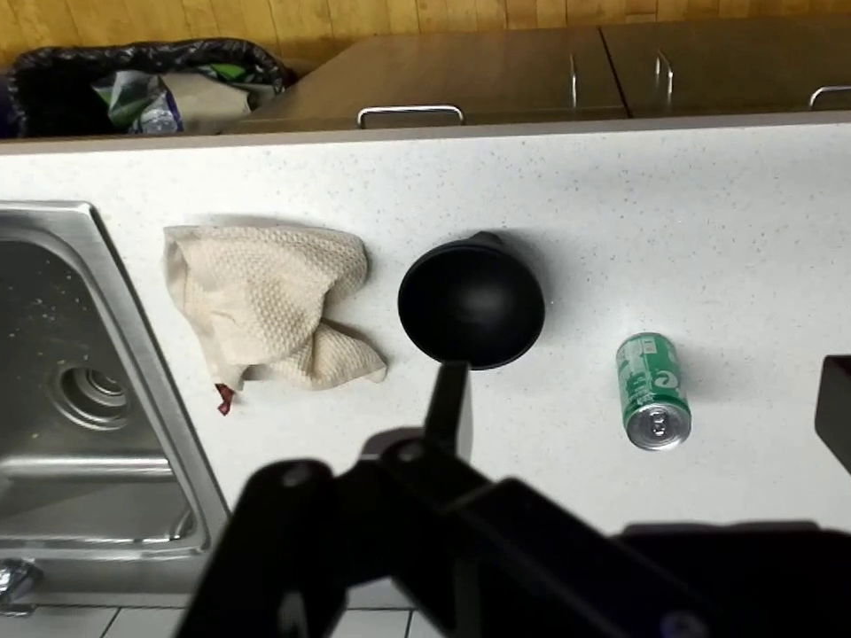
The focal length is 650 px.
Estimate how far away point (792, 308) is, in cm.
59.1
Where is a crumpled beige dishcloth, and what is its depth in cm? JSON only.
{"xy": [269, 301], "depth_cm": 54.0}
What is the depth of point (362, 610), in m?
0.898
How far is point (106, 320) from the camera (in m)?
0.639
